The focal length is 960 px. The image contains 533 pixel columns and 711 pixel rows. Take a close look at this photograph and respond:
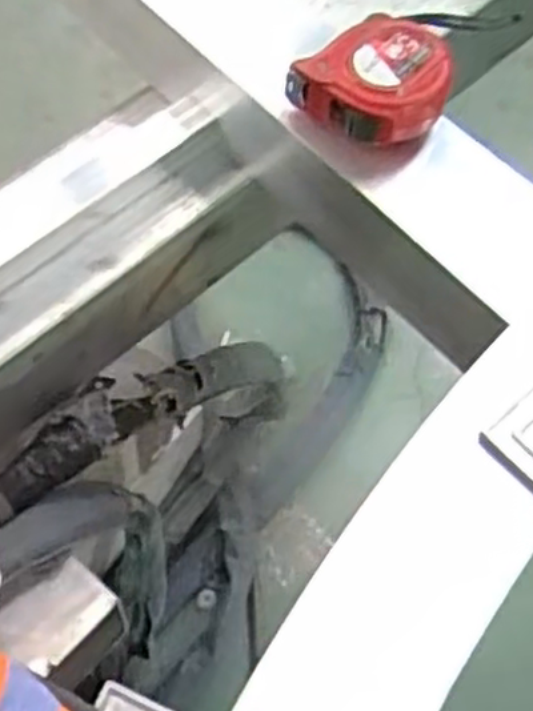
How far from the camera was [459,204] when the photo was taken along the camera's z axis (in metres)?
0.490

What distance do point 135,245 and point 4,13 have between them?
0.874 metres

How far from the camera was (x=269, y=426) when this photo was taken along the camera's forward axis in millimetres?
1047

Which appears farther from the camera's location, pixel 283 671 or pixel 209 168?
pixel 209 168

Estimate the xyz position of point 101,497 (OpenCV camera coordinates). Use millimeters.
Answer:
(-104, 90, 604)

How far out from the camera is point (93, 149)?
1.904 ft

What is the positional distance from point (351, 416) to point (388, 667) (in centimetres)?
65.6

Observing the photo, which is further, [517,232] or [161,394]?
[161,394]

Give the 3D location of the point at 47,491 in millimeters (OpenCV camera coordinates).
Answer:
(-133, 83, 575)

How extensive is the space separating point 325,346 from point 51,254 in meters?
0.618

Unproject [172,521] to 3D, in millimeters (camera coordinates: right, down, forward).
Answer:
(-95, 166, 959)

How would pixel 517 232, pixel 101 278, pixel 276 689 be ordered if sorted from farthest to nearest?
1. pixel 101 278
2. pixel 517 232
3. pixel 276 689

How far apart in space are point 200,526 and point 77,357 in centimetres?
40.5

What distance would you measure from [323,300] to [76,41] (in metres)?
0.509

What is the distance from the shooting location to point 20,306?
531mm

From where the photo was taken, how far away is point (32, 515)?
22.27 inches

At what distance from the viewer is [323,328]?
3.679ft

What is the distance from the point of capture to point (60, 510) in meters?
0.574

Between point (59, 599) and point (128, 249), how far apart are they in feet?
0.681

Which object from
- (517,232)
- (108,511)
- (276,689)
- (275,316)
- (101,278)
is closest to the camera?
(276,689)

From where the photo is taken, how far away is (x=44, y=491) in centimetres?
57.3

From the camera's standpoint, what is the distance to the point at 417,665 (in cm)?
39.7
